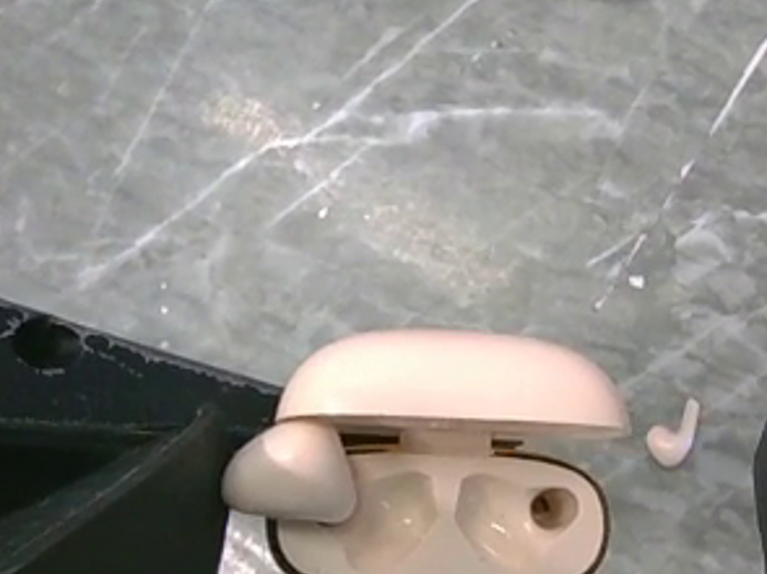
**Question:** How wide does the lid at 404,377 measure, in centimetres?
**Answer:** Best guess: 1.4 cm.

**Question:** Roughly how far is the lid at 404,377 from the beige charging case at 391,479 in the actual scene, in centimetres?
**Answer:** About 2.3 cm apart.

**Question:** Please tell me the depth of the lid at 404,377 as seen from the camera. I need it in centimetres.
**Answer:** 14.4 cm.

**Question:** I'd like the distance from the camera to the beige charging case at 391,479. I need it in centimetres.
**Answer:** Roughly 16.0 cm.

